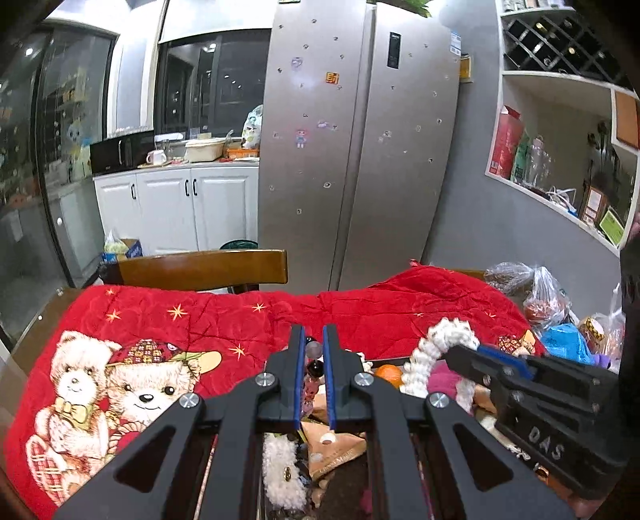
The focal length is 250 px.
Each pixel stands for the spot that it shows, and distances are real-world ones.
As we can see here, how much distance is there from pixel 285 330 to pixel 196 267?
0.906ft

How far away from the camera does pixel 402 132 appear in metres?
0.932

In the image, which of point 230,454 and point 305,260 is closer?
point 230,454

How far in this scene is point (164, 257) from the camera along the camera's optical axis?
472 millimetres

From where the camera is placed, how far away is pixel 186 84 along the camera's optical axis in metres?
1.332

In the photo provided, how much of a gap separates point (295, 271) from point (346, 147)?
0.674 metres

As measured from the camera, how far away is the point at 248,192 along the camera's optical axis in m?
1.435

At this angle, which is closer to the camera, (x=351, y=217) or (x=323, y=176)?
(x=323, y=176)

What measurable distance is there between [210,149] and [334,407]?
1643 mm

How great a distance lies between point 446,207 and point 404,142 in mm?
412

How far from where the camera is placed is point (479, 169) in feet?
2.823

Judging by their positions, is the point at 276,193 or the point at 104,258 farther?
the point at 104,258

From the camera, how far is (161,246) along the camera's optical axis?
154.9cm

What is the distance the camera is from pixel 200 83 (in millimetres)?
1346

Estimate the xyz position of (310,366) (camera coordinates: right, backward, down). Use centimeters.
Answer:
(-0.2, -11.4, 4.8)

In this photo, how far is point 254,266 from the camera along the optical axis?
1.635 feet

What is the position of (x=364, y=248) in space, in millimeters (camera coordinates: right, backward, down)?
(259, -1237, -100)

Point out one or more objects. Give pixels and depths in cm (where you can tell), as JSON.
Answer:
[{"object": "red bear quilt", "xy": [160, 320], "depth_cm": 31.6}, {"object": "white cord", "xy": [436, 344]}]
